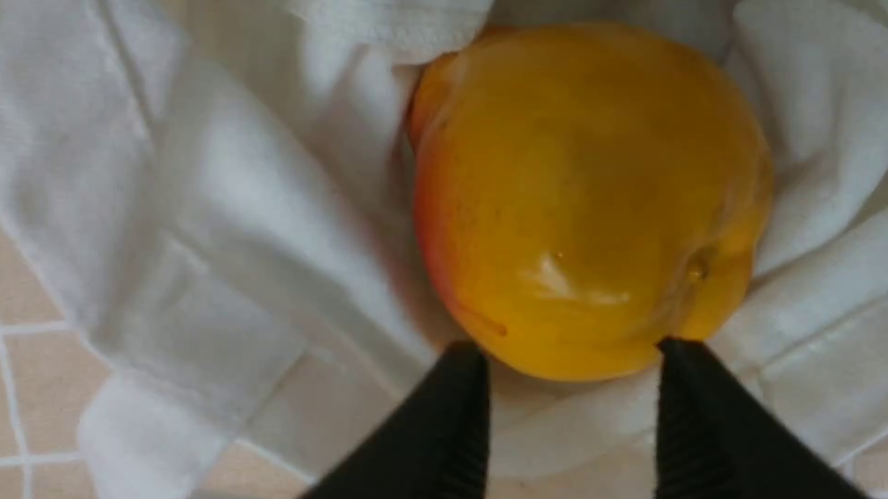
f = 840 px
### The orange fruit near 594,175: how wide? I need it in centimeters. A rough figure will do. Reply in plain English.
A grasp on the orange fruit near 594,175 requires a jaw opening of about 8 cm.

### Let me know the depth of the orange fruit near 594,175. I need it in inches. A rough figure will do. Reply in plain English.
The orange fruit near 594,175 is at a depth of 6 in.

